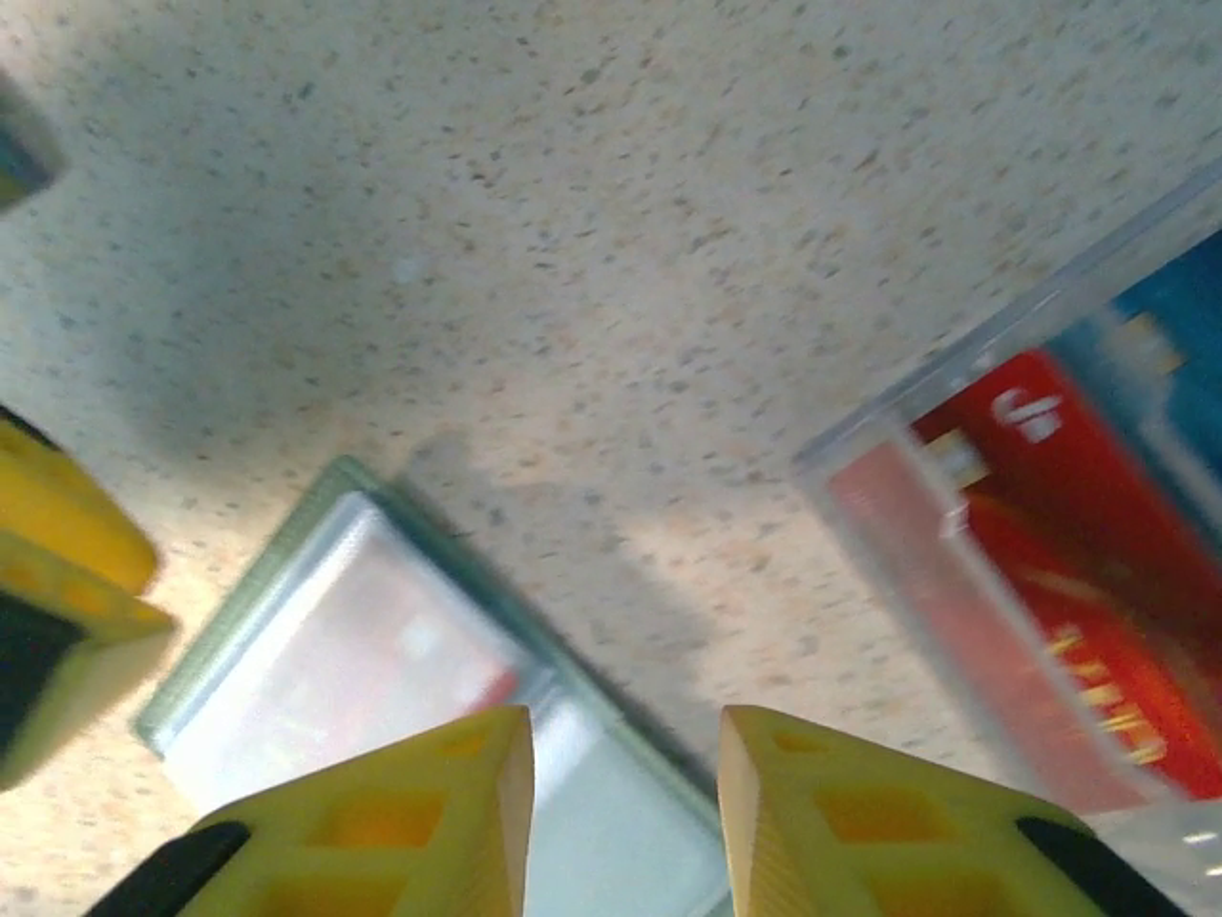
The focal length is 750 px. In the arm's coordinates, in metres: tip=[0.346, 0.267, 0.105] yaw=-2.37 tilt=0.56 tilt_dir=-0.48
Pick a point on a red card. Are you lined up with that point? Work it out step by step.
Red card: at (1070, 554)
Going straight down, the gripper lands at: (696, 632)
Gap right in the picture ~ 0.073 m
Gap up in the picture ~ 0.021 m
Picture right, in the arm's axes = (cos(yaw), sin(yaw)) = (cos(-2.37), sin(-2.37)) = (-0.717, -0.697)
Picture up, in the arm's axes = (-sin(yaw), cos(yaw)) = (0.697, -0.717)
Move = gap right * picture right + gap up * picture up = 0.073 * (-0.717, -0.697) + 0.021 * (0.697, -0.717) = (-0.038, -0.066) m
Target = tip + move = (0.346, 0.267) + (-0.038, -0.066) = (0.308, 0.201) m
Distance to move = sqrt((-0.038)**2 + (-0.066)**2) = 0.076 m
Lined up (within 0.02 m)? 0.076 >= 0.02, so no
